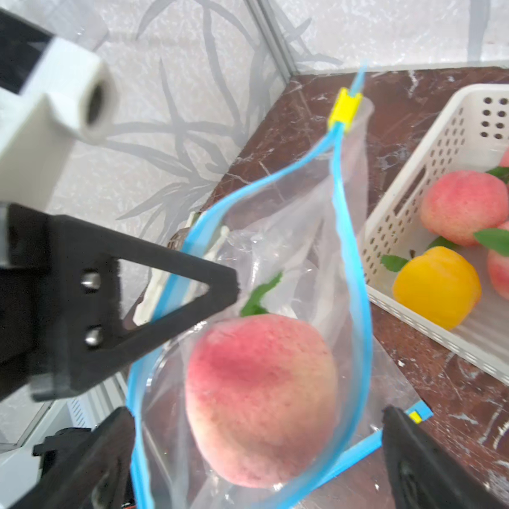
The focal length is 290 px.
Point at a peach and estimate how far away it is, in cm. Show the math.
Position in the image: (261, 395)
Endpoints: (186, 409), (338, 392)
Span in the image = √((338 − 186)² + (409 − 392)²) = 153 px
Physical span ≈ 6.8 cm
Distance from the camera = focal length × physical span ÷ span in the image = 290 × 6.8 ÷ 153 = 12.9 cm
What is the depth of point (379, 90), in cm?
51.7
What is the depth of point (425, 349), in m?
0.311
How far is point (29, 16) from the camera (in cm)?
41.9
